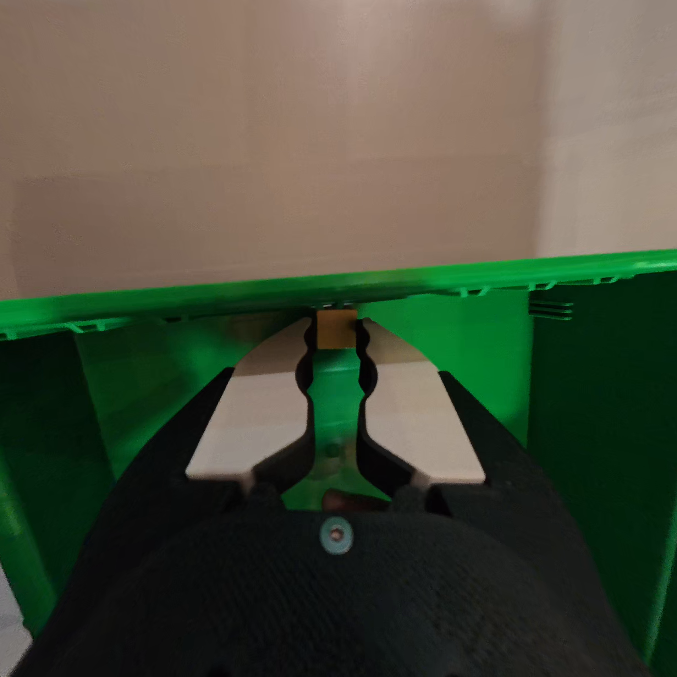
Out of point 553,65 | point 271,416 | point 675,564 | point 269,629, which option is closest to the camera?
point 269,629

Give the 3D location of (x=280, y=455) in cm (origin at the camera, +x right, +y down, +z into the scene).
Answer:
(-1.4, 2.8, 6.8)

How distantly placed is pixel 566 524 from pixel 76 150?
0.739 feet

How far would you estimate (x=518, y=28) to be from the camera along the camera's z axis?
0.477ft

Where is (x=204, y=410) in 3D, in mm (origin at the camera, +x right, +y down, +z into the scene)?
(-37, 20, 80)

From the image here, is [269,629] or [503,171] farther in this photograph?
[503,171]

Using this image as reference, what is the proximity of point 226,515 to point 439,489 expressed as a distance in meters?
0.044

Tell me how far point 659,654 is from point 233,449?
221 millimetres

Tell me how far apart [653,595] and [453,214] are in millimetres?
206

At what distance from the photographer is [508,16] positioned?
14.4 centimetres

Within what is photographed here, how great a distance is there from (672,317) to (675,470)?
0.208 ft

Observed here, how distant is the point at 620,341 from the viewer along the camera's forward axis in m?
0.132

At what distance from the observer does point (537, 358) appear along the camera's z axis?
179 mm

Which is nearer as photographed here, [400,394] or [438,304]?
[400,394]

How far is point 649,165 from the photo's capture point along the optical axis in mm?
168

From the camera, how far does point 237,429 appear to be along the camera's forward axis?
7.4 centimetres

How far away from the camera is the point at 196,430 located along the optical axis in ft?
0.241

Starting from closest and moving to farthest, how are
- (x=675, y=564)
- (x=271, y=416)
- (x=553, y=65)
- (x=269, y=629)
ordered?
1. (x=269, y=629)
2. (x=271, y=416)
3. (x=675, y=564)
4. (x=553, y=65)

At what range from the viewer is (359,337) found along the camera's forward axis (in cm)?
12.4

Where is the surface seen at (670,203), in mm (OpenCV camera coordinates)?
(202, -82, 174)

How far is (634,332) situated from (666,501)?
0.073 meters

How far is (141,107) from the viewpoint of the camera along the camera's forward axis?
0.443ft
